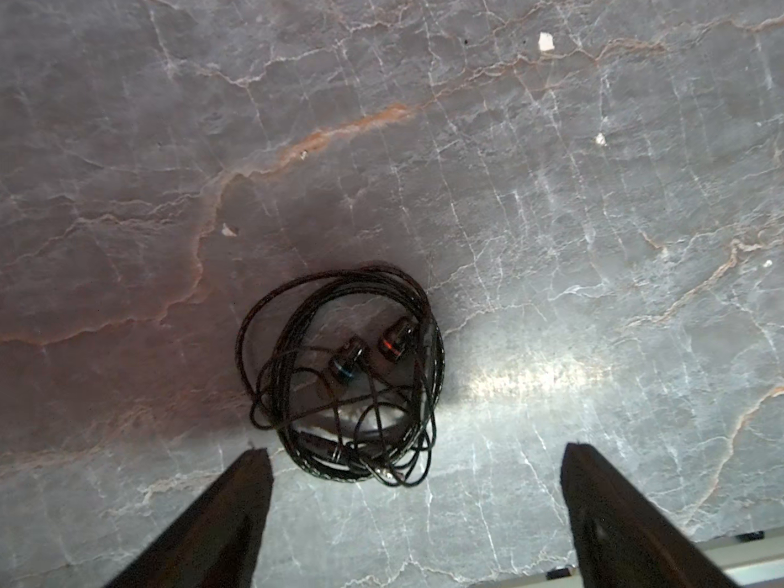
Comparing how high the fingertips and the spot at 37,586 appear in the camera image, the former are higher.
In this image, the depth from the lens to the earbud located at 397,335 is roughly 0.147 m.
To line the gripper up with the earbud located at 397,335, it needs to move 0.008 m left.
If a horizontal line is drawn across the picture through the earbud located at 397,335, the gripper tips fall below it.
